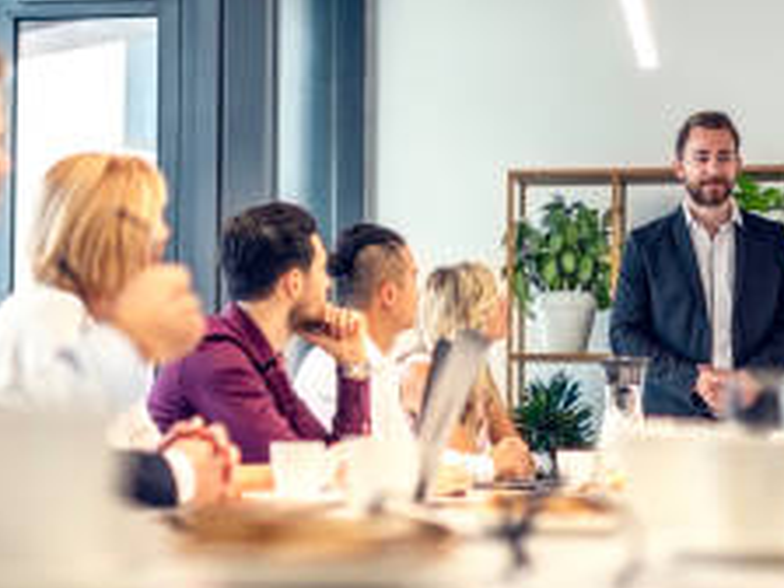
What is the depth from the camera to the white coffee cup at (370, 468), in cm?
200.2
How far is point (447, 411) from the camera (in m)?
1.997
